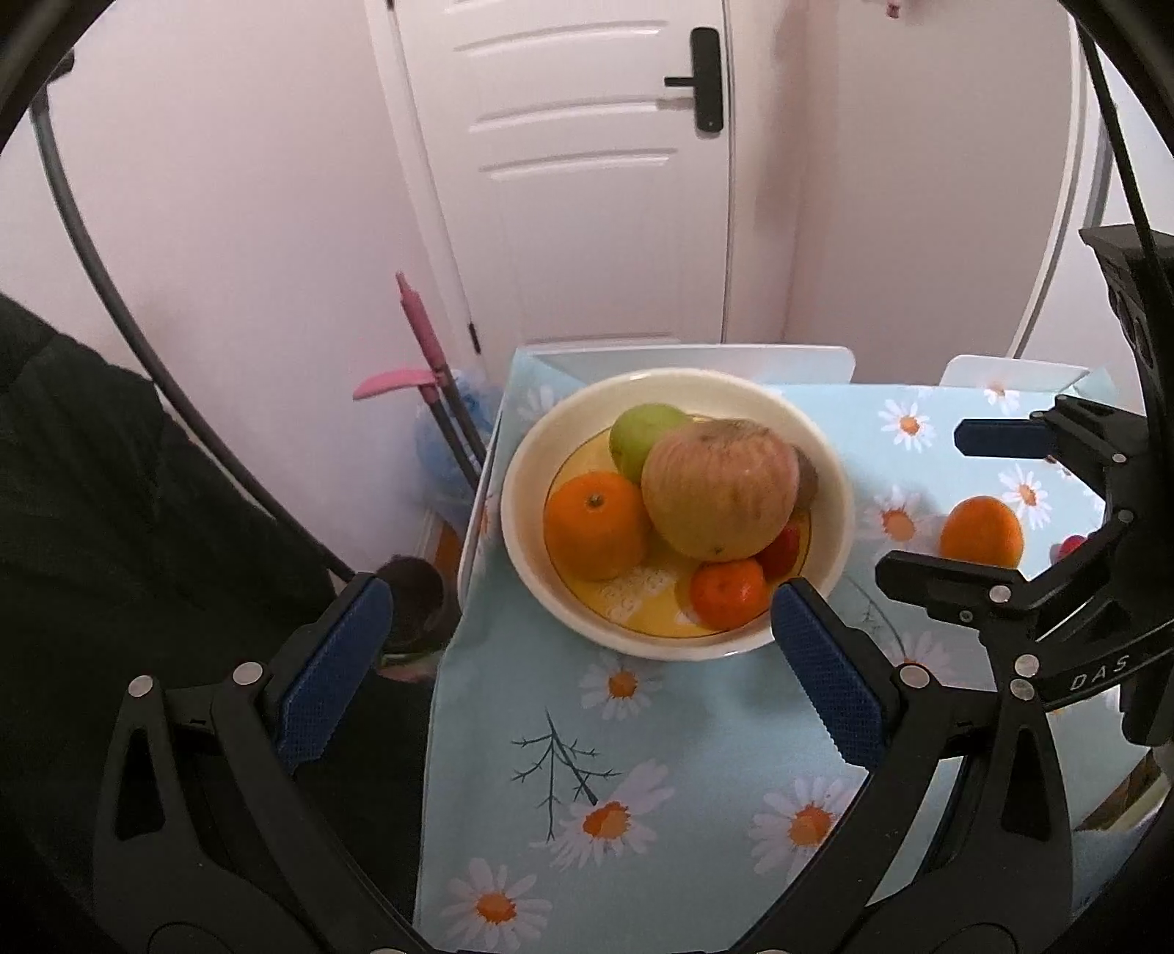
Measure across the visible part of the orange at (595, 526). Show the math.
Real size ~ 5.4 cm
Edge pixels: (579, 476), (611, 577)
Size in the image = sqrt((611 - 579)**2 + (577 - 476)**2) = 106 px
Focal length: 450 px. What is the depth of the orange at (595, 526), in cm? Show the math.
Distance from the camera = focal length * real size / size in the image = 450 * 5.4 / 106 = 22.9 cm
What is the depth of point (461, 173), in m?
0.950
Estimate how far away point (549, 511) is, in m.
0.228
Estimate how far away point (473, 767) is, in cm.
17.4
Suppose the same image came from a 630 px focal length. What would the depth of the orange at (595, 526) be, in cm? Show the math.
Distance from the camera = focal length * real size / size in the image = 630 * 5.4 / 106 = 32.1 cm
